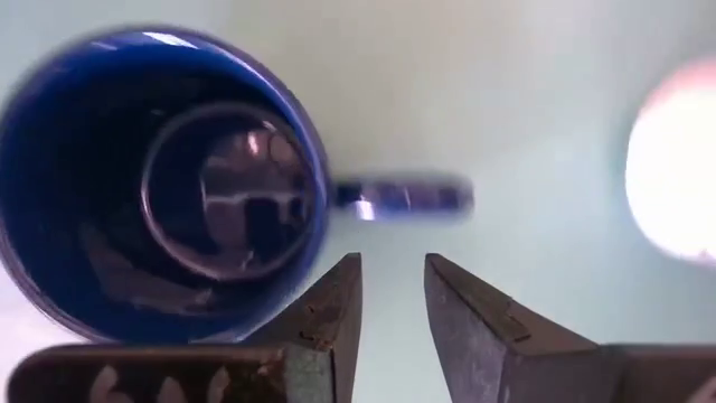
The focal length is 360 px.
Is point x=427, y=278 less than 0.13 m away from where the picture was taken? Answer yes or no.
Yes.
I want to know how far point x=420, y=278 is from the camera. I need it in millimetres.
Maybe 202 mm.
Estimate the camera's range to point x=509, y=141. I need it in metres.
Maybe 0.201 m.
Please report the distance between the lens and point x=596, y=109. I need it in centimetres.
20.3 cm from the camera.
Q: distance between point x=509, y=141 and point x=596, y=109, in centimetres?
I'd say 5.4 cm.
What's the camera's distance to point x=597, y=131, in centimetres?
Roughly 20.4 cm.
